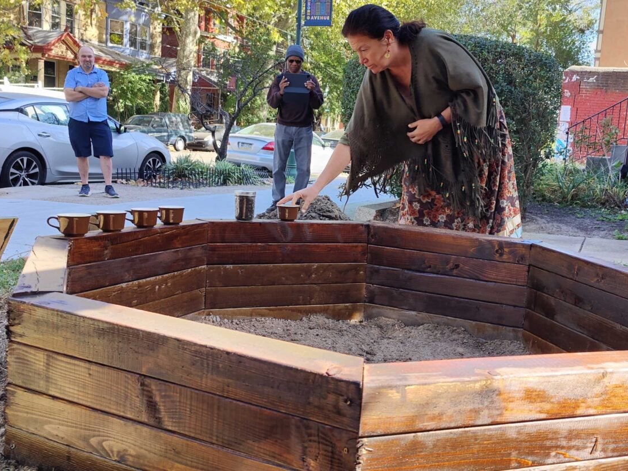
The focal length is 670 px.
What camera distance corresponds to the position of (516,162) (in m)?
7.55

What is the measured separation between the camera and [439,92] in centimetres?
310

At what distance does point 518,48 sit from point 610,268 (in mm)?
5255

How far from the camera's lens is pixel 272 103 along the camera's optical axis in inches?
310

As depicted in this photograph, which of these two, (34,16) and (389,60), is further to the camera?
(34,16)

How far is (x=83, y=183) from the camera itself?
899 centimetres

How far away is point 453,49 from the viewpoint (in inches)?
120

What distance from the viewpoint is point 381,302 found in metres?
3.40

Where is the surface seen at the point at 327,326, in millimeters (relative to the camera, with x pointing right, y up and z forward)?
(72, -454, 3347)

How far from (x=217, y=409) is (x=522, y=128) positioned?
657 centimetres

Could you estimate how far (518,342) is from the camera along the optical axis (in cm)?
306

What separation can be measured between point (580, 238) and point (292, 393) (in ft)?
19.7

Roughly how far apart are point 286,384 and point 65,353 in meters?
0.73

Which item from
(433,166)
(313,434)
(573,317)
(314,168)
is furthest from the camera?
(314,168)

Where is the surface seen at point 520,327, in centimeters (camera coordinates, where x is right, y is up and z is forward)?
(97, -43, 306)

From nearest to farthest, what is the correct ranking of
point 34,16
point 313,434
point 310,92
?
1. point 313,434
2. point 310,92
3. point 34,16

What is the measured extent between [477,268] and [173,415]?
1766mm

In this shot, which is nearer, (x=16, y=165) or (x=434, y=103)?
(x=434, y=103)

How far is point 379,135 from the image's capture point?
133 inches

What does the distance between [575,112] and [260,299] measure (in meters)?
18.9

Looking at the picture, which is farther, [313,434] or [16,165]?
[16,165]

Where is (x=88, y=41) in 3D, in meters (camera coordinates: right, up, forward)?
(-11.19, 9.65, 34.36)

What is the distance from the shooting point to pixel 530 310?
3005 mm
